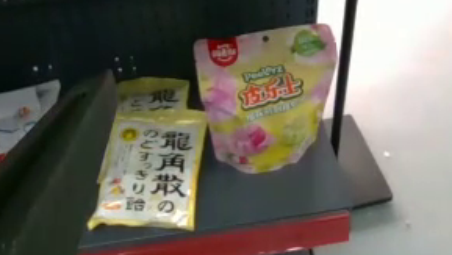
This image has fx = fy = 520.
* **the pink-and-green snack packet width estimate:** 17cm
